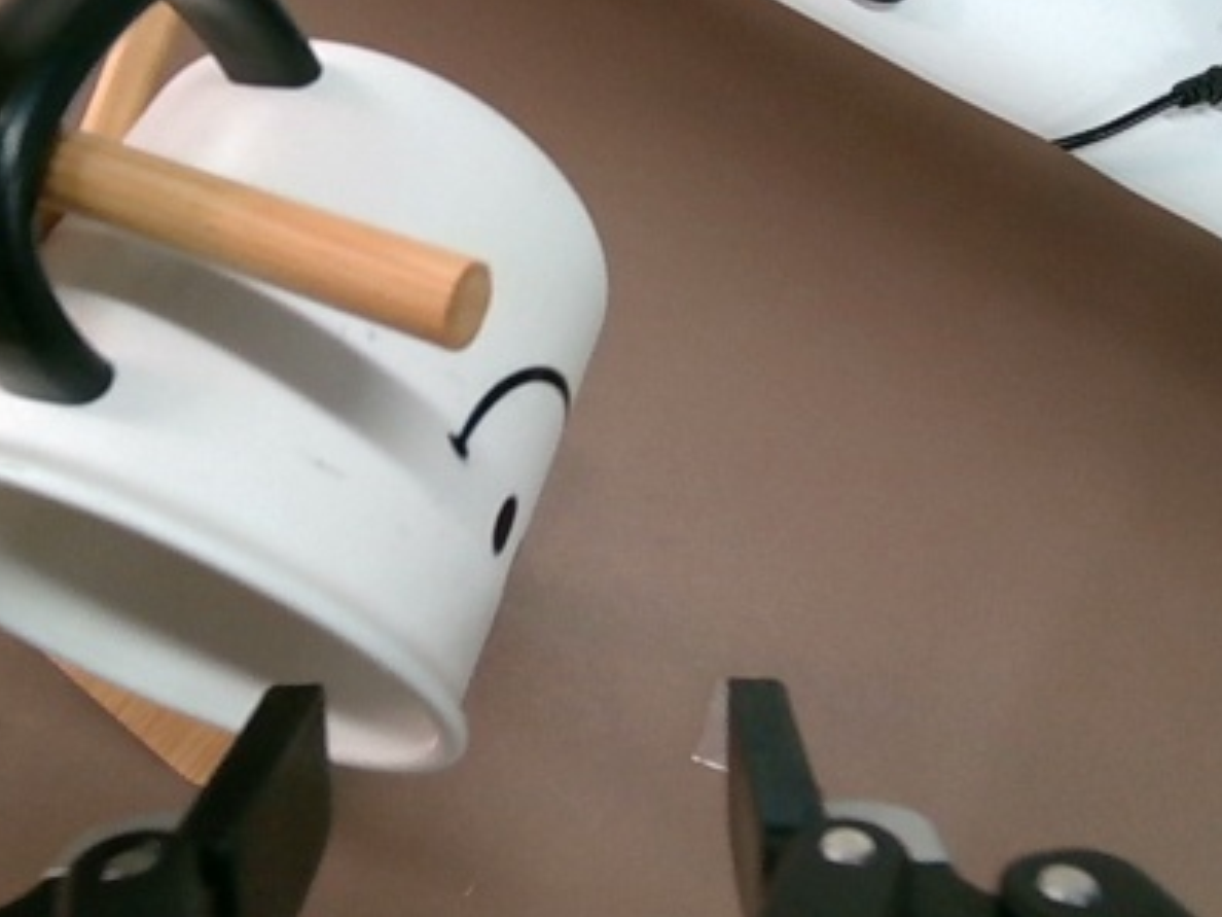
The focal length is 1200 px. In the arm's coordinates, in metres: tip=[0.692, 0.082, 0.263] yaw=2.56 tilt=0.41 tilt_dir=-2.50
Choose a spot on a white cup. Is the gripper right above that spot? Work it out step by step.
White cup: at (260, 517)
Going straight down, the gripper lands at: (468, 693)
Gap right in the image: about -0.033 m
Gap up in the image: about 0.027 m
Image right, in the arm's axes = (cos(yaw), sin(yaw)) = (cos(2.56), sin(2.56)) = (-0.836, 0.549)
Image up, in the arm's axes = (-sin(yaw), cos(yaw)) = (-0.549, -0.836)
Move = gap right * image right + gap up * image up = -0.033 * (-0.836, 0.549) + 0.027 * (-0.549, -0.836) = (0.013, -0.041) m
Goal = tip + move = (0.692, 0.082) + (0.013, -0.041) = (0.705, 0.041) m
Distance to move = sqrt(0.013^2 + (-0.041)^2) = 0.043 m
Lined up (within 0.02 m)? 0.043 >= 0.02, so no
